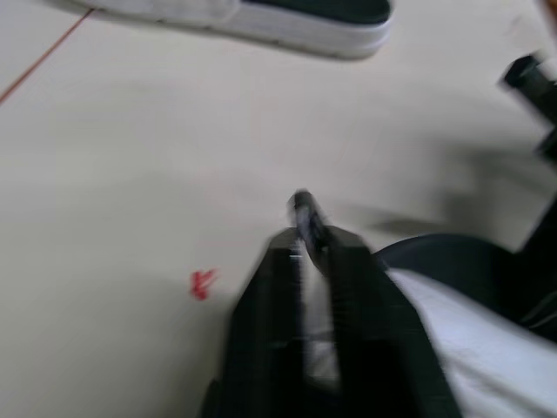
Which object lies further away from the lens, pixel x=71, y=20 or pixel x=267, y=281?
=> Looking at pixel x=71, y=20 and pixel x=267, y=281, the one further back is pixel x=71, y=20.
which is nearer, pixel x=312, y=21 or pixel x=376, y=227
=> Between pixel x=312, y=21 and pixel x=376, y=227, the lens is nearest to pixel x=376, y=227.
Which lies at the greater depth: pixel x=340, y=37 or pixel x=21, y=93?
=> In this photo, of pixel x=340, y=37 and pixel x=21, y=93, the more distant one is pixel x=340, y=37.
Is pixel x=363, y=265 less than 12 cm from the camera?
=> yes
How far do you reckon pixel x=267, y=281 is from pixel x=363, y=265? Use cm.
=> distance from pixel x=267, y=281 to pixel x=363, y=265 is roughly 2.1 cm
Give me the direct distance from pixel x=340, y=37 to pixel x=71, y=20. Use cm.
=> Between pixel x=340, y=37 and pixel x=71, y=20, the distance is 17.6 cm.
